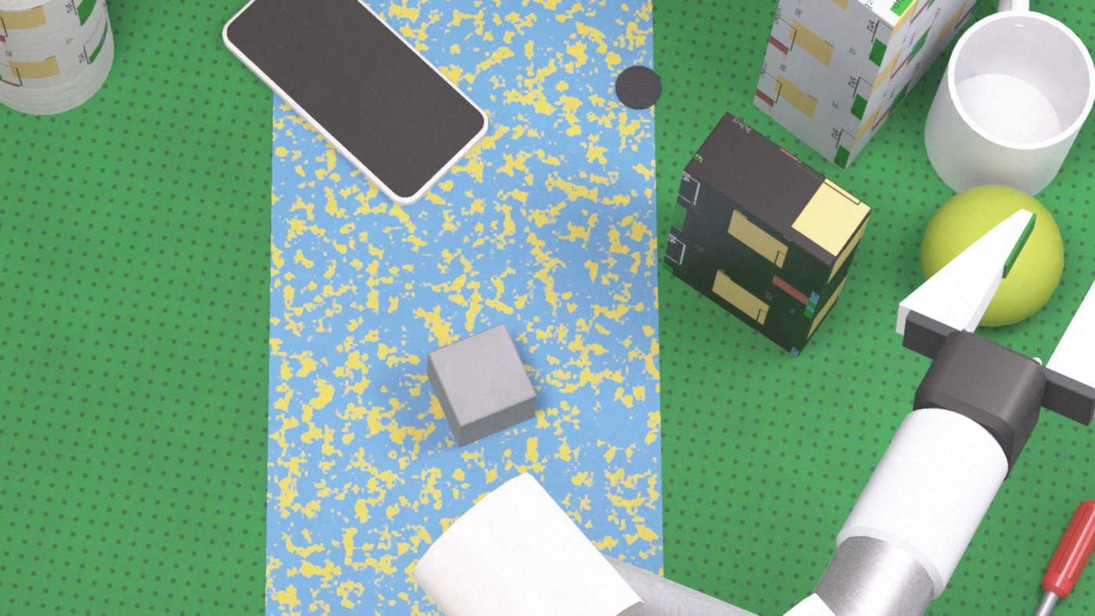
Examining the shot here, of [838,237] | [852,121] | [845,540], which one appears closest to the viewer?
[845,540]

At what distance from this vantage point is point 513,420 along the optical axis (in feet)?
5.999

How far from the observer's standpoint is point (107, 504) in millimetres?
1821

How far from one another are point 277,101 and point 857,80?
0.328 metres

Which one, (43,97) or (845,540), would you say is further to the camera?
(43,97)

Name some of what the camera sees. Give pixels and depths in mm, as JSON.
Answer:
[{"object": "cube", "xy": [481, 385], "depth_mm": 1802}, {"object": "box", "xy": [763, 234], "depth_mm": 1728}]

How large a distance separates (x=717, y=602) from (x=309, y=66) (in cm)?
59.5

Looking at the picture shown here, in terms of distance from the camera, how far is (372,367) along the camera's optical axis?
6.062 feet

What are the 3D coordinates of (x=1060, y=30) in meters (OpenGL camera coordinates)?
(0.271, 0.146, -1.828)

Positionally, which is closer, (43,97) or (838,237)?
(838,237)

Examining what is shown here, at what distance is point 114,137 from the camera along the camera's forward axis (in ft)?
6.176

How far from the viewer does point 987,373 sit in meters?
1.527

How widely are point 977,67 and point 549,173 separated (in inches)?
9.49

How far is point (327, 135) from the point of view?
6.164ft

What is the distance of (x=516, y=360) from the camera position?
1806mm

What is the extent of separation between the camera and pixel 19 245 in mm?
1862

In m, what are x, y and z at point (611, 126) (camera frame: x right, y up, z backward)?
(0.035, 0.099, -1.894)

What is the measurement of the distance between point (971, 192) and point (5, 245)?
1.696ft
